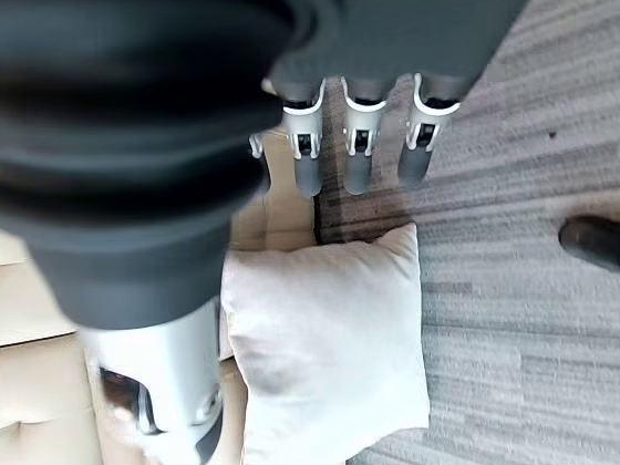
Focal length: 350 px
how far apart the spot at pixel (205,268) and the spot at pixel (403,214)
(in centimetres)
around 67.6 centimetres

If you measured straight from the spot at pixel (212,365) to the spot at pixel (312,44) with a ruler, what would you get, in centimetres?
around 7.8 centimetres

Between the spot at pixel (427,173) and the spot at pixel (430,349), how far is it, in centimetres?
around 34.5 centimetres

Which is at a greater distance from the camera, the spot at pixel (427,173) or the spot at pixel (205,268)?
the spot at pixel (427,173)

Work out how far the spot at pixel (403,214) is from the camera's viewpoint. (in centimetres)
around 71.4 centimetres

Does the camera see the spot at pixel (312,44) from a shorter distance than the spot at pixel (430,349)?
yep

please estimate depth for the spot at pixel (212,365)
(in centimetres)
around 9.1 centimetres

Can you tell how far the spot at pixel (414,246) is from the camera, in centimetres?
around 67.9 centimetres

